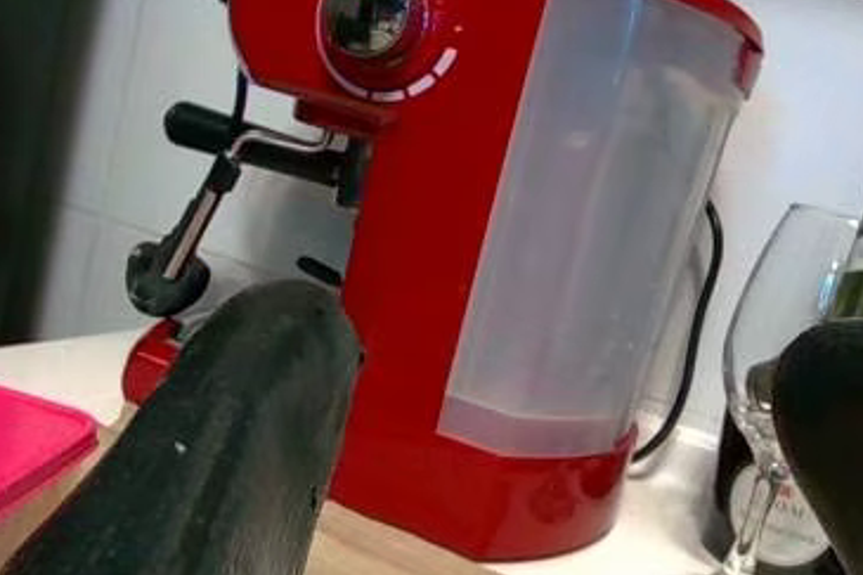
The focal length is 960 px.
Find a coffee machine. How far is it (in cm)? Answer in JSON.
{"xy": [474, 207], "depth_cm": 43.8}
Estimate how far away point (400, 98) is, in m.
0.448
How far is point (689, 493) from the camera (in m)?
0.611
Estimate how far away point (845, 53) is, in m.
0.588
